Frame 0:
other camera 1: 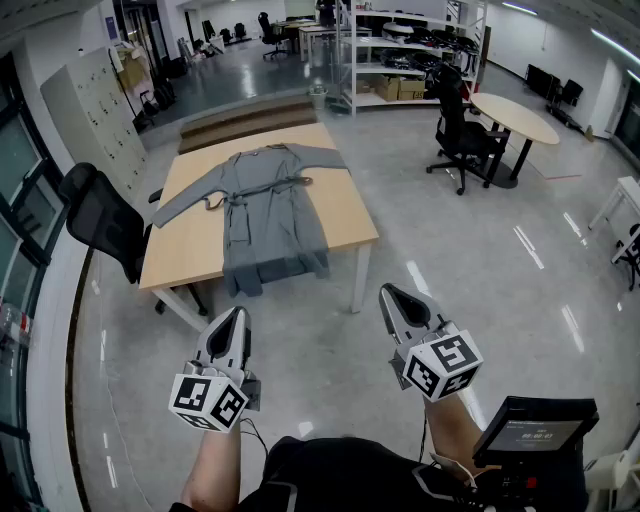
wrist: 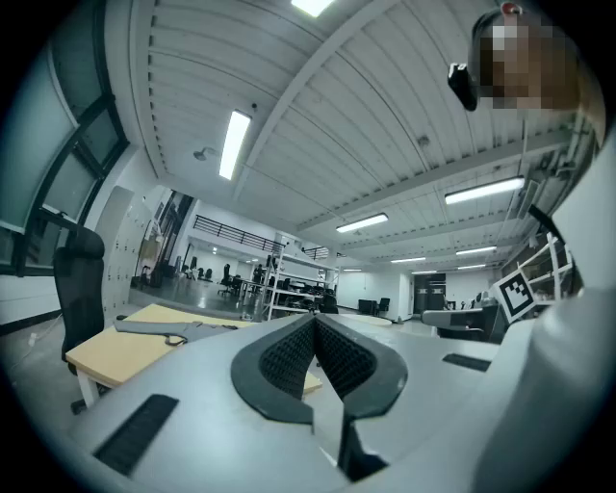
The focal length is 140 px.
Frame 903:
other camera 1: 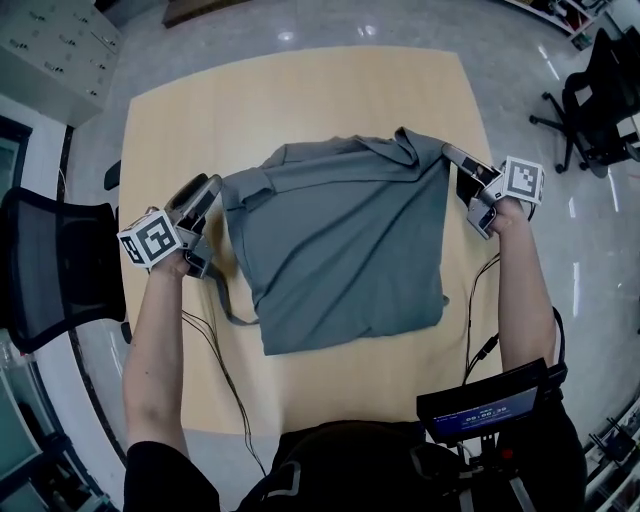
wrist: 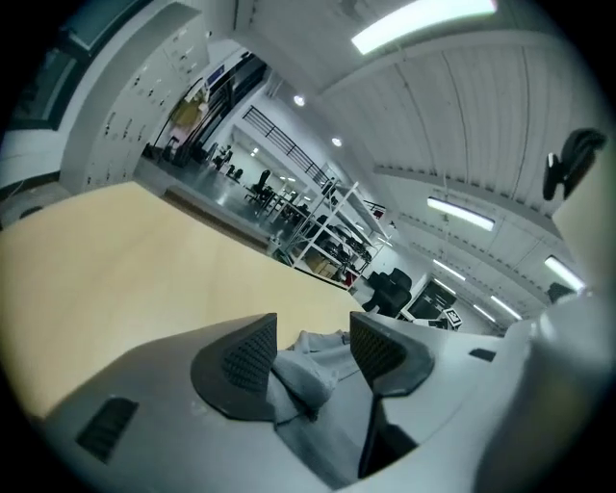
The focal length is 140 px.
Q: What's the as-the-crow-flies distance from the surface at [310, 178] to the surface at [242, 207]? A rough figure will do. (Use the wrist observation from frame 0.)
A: About 2.0m
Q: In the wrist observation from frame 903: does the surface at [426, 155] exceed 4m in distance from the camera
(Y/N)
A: N
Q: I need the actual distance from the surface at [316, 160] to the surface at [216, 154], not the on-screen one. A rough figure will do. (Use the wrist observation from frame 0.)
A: About 1.6m
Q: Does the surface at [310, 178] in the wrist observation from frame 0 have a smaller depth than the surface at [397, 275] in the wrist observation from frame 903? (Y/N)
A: N
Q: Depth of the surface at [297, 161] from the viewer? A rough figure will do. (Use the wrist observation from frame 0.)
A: About 2.0m
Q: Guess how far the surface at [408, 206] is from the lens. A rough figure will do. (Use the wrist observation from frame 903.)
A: About 3.4m
